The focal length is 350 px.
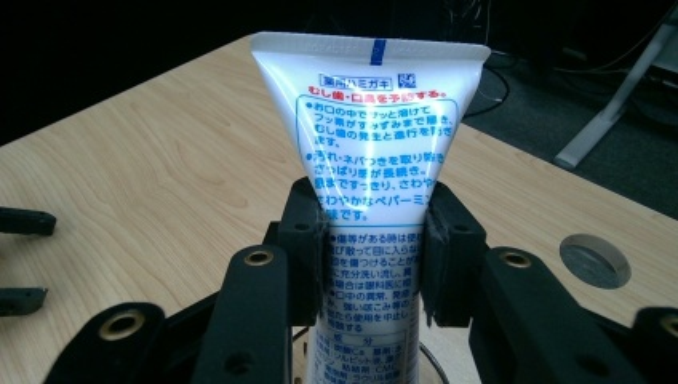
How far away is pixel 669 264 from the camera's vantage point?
268 mm

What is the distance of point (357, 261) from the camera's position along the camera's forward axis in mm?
86

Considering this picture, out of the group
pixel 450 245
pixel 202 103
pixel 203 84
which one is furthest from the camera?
pixel 203 84

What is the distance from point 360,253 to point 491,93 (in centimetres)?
166.7

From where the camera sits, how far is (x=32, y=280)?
0.29 meters

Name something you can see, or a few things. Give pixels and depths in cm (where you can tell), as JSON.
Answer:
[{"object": "round grey cable grommet", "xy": [594, 260]}, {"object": "tube", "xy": [373, 151], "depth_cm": 8.3}]

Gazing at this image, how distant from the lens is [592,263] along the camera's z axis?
283mm

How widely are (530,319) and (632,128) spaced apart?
174.0 cm

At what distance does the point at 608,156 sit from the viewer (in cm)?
126.5

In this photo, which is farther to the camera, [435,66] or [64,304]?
[64,304]

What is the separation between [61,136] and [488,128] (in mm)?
1356

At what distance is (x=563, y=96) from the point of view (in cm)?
149.3

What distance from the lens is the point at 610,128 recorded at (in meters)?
1.35

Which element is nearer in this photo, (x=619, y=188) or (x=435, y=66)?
(x=435, y=66)

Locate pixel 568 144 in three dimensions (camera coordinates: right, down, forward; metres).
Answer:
(0.847, -0.173, 1.272)

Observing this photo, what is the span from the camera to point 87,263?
29.7cm

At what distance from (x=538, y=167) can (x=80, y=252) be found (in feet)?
1.43

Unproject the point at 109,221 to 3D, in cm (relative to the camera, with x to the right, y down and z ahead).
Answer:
(-21.6, 2.8, 32.6)
